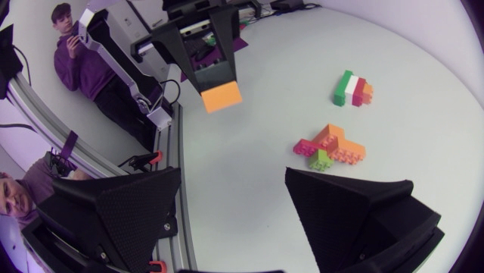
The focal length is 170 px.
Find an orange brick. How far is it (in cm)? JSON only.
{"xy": [221, 97], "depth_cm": 14.3}
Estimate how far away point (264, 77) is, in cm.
49.1
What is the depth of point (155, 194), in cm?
7.6
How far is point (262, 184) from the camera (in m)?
0.295
